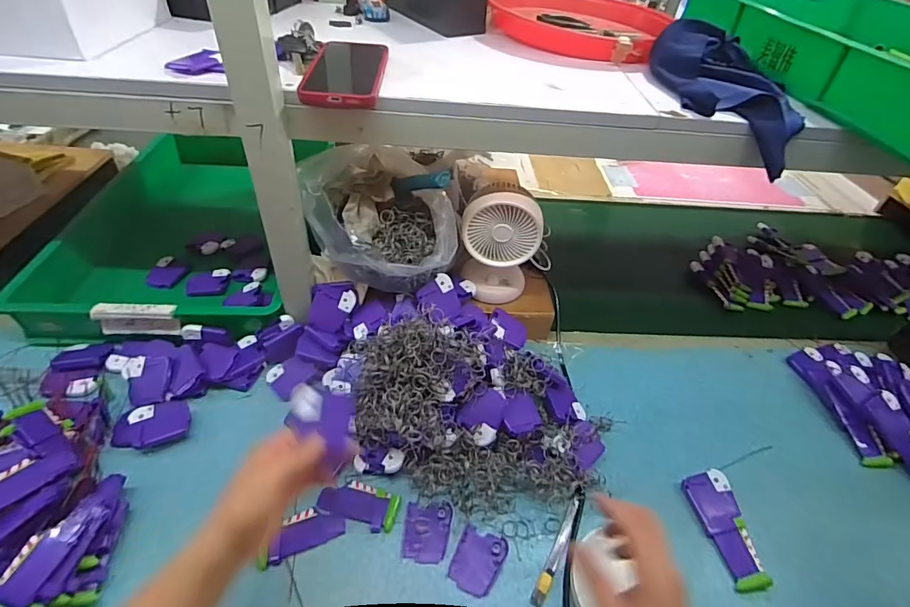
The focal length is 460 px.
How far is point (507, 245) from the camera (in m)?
0.63
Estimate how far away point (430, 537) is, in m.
0.51
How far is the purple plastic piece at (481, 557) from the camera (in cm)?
49.9
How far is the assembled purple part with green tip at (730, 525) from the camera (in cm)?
53.0
